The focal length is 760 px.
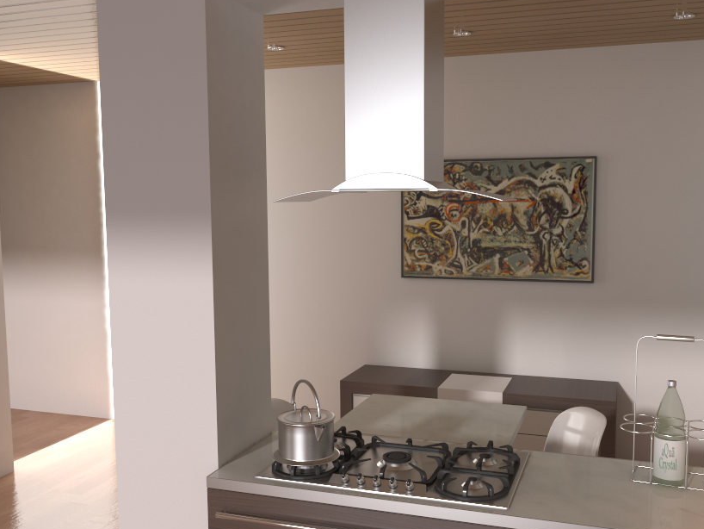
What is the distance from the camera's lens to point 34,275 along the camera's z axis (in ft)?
20.9

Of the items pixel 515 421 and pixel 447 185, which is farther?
pixel 515 421

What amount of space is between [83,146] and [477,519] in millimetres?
4968

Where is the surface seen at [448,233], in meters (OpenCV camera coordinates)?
(0.65, -0.21, 5.14)

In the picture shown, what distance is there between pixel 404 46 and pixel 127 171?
984 millimetres

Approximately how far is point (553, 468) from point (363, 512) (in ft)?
2.17

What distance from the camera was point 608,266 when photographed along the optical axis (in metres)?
4.82

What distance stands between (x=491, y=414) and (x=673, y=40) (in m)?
2.59

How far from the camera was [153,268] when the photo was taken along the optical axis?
2511mm

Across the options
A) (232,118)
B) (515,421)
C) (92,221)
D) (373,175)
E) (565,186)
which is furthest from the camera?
(92,221)

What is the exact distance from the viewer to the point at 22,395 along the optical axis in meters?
6.54

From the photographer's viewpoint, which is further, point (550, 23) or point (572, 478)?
point (550, 23)

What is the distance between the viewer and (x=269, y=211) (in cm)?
560

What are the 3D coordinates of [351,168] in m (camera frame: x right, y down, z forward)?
(0.00, -0.29, 2.33)

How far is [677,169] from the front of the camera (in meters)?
4.64

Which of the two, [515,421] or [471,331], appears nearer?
[515,421]

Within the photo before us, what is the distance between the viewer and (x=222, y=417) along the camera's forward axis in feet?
8.25

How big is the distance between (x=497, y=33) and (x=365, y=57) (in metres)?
2.29

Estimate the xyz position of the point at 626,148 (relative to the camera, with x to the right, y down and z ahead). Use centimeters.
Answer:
(170, -72, 473)

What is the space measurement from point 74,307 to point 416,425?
12.6ft

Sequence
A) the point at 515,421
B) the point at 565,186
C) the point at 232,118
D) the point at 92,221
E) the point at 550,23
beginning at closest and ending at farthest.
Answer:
the point at 232,118 → the point at 515,421 → the point at 550,23 → the point at 565,186 → the point at 92,221

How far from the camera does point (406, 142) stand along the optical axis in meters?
2.26

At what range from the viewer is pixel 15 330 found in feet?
21.3
